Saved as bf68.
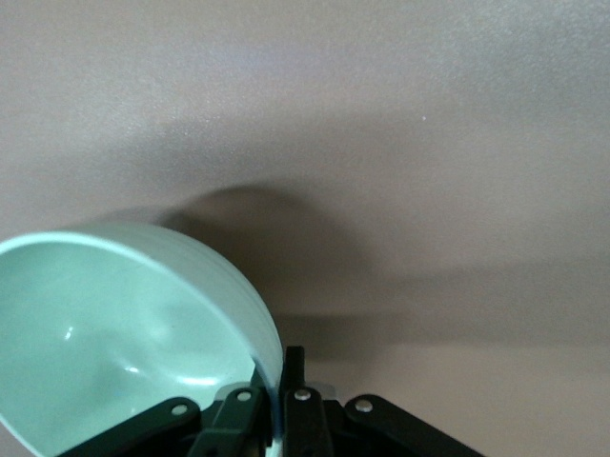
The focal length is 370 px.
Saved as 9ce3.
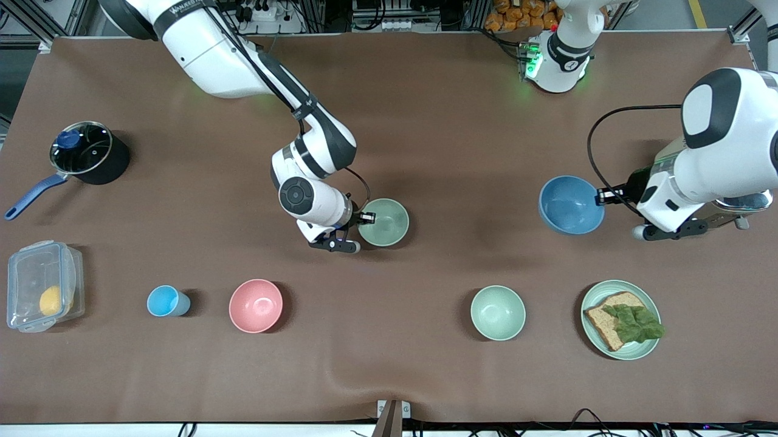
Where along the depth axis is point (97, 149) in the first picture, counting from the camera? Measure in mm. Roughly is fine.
Point (97, 149) in the first picture sits 183 millimetres from the camera.
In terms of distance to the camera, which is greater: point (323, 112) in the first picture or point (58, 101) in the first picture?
Given point (323, 112) in the first picture and point (58, 101) in the first picture, the farther one from the lens is point (58, 101) in the first picture.
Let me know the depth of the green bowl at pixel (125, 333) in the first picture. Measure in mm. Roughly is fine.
The green bowl at pixel (125, 333) in the first picture lies at roughly 185 millimetres from the camera.
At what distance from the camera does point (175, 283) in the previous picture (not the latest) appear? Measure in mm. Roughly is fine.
Judging by eye, point (175, 283) in the previous picture (not the latest) is 176 millimetres from the camera.
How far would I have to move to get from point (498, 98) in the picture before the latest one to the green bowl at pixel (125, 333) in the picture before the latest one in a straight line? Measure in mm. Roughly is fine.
The estimated distance from the green bowl at pixel (125, 333) in the picture before the latest one to point (498, 98) in the picture before the latest one is 199 millimetres.
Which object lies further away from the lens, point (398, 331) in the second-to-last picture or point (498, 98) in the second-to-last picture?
Given point (398, 331) in the second-to-last picture and point (498, 98) in the second-to-last picture, the farther one from the lens is point (398, 331) in the second-to-last picture.
